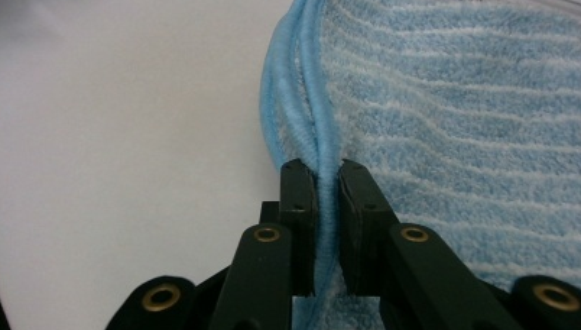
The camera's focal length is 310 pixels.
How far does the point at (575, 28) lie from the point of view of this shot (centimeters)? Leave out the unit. 14.0
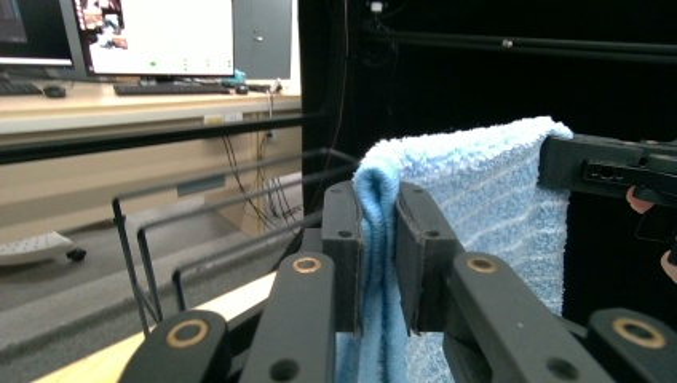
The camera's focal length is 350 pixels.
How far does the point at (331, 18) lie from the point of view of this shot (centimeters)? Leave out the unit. 128.2
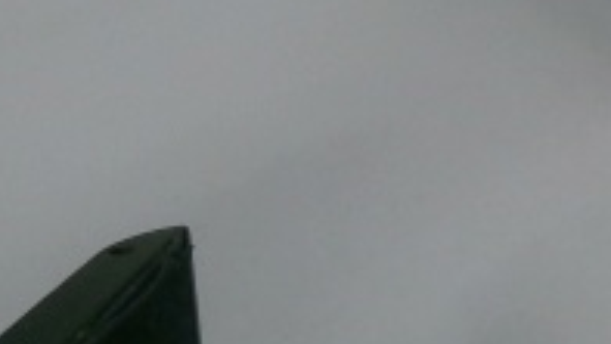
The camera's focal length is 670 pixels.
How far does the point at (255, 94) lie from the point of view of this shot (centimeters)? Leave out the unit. 20.4
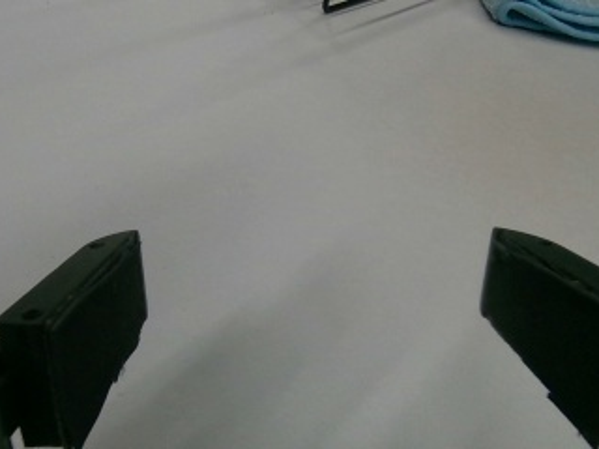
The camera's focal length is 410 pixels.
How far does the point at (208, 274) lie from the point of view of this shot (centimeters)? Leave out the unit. 14.7
